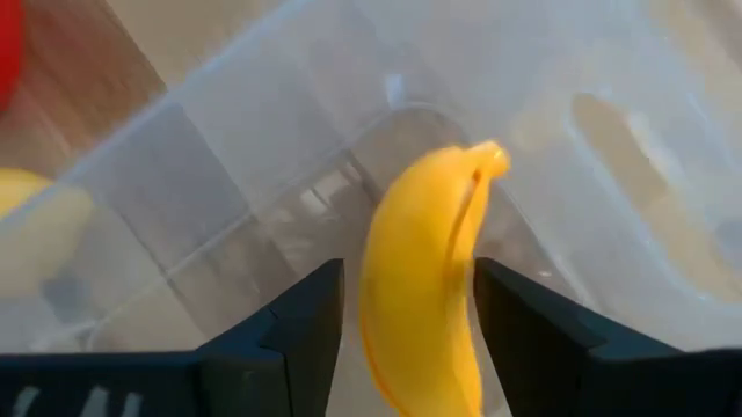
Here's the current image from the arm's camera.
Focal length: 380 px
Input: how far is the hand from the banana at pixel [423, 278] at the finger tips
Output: 0.4 centimeters
